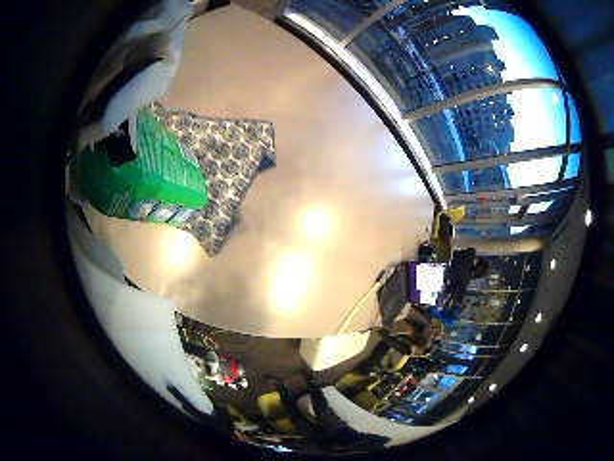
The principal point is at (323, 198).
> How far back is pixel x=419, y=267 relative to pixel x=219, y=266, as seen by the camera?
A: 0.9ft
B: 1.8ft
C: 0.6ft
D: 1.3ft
D
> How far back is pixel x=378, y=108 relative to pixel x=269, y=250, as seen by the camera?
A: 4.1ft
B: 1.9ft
A
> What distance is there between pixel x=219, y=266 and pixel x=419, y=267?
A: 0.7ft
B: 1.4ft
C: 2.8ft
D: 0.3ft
C
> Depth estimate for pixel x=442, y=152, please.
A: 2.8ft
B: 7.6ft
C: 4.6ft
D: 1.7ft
B
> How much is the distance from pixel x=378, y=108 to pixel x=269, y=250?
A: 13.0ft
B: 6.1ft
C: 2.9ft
B
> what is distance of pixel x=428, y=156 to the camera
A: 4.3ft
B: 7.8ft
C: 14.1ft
B
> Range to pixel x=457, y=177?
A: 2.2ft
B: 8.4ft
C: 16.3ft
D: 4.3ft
B
